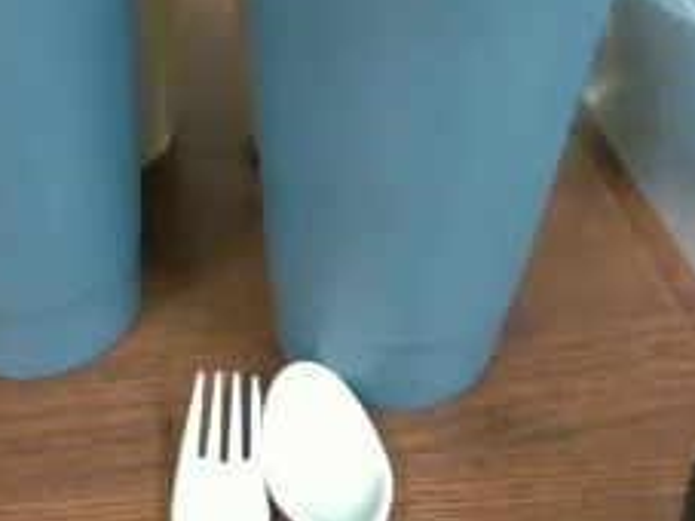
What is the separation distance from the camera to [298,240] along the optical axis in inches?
10.39

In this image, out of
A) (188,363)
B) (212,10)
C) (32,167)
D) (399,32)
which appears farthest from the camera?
(212,10)

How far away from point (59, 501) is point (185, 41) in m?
0.231

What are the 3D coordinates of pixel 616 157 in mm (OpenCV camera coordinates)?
(100, -40, 388)

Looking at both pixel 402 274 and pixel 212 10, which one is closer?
pixel 402 274

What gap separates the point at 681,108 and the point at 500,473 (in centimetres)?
12.4

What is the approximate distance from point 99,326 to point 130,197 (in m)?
0.042

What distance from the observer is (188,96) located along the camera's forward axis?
1.327 feet

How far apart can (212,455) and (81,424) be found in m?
0.042

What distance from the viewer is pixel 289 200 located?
257mm

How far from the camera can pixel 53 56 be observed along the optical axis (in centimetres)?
22.2

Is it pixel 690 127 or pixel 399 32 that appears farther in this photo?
pixel 690 127

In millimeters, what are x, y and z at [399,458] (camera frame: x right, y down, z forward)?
(13, 54, 289)

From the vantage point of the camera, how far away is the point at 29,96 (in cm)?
22.6

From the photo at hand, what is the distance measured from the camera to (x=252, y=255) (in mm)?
342

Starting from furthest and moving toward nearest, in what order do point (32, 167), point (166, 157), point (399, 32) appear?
point (166, 157), point (32, 167), point (399, 32)

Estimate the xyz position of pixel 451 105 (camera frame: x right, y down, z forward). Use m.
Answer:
(0.021, -0.033, 0.213)

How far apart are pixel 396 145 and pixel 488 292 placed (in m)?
0.066

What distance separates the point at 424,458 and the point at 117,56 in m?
0.139

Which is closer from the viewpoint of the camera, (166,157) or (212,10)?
(166,157)

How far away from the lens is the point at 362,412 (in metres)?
0.287

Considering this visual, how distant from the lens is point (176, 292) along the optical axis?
327mm

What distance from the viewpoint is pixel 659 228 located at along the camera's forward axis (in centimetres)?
36.3
